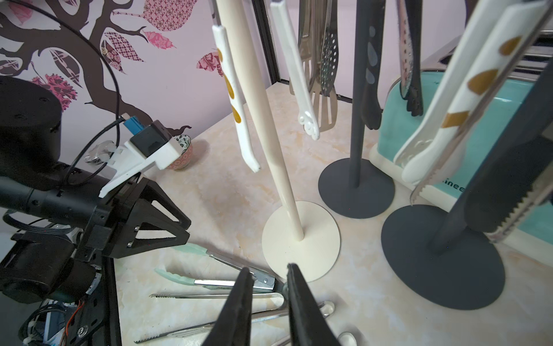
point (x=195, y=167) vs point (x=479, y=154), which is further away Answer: Point (x=195, y=167)
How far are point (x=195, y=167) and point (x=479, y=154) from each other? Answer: Roughly 58.2 cm
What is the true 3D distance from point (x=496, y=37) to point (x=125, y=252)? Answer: Roughly 34.8 cm
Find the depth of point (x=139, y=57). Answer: Roughly 54.9 cm
